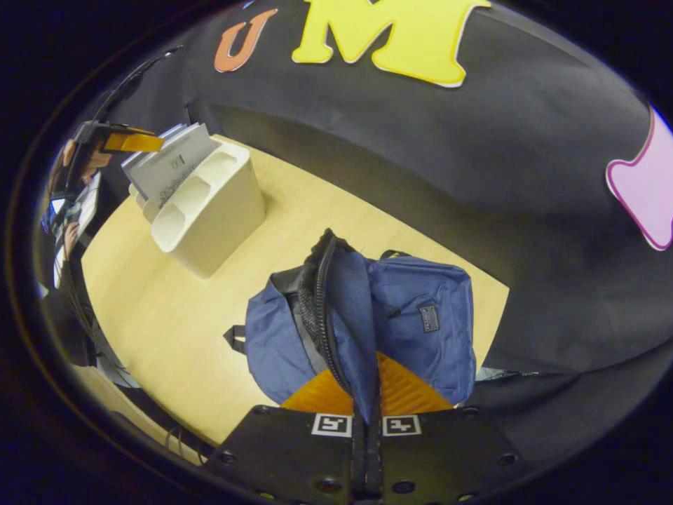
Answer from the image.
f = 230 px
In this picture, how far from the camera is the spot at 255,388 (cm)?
It's roughly 32.2 cm from the lens.
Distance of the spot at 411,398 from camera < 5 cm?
no
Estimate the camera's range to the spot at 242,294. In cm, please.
Around 40.6 cm.
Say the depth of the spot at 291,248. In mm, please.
The depth is 443 mm.
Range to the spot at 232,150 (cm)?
It's 34.7 cm away.
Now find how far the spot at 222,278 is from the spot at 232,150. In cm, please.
Roughly 27.7 cm.
